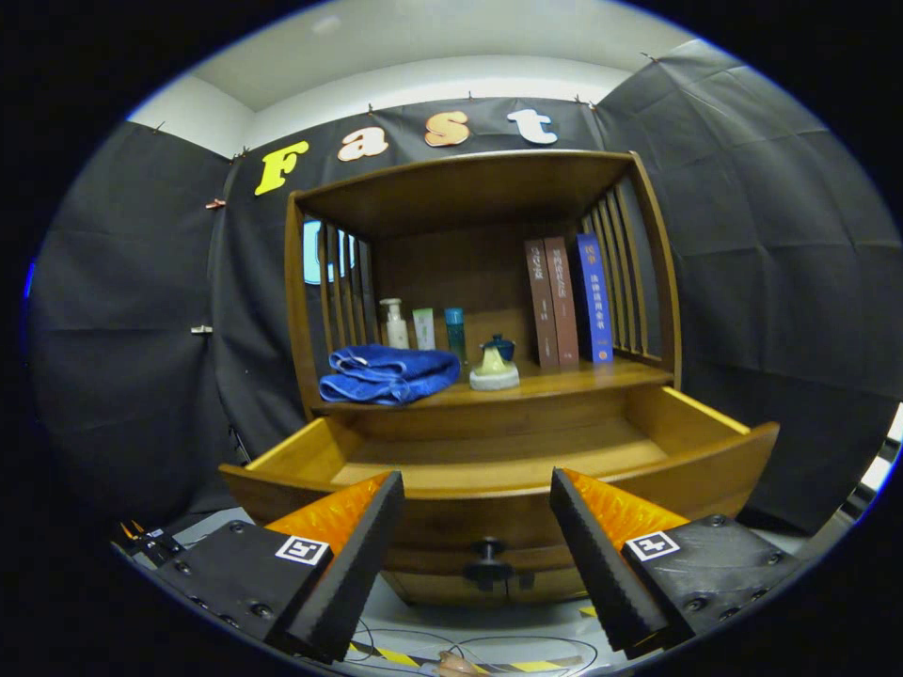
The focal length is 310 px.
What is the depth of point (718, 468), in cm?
16.8
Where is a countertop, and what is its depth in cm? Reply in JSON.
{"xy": [565, 378], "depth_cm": 45.6}
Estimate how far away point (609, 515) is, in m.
0.089
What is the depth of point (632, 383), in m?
0.369
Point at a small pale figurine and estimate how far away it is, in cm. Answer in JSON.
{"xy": [495, 372], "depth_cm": 44.7}
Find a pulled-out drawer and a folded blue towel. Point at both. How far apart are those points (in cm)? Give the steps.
Pulled-out drawer: at (490, 461), depth ≈ 41.9 cm
Folded blue towel: at (386, 373), depth ≈ 43.3 cm
Gap in the image plane ≈ 20.9 cm
Depth gap = 43.3 - 41.9 = 1.4 cm
Straight-line distance = √(gap in the image plane² + depth gap²) = √(20.9² + 1.4²) = 20.9 cm
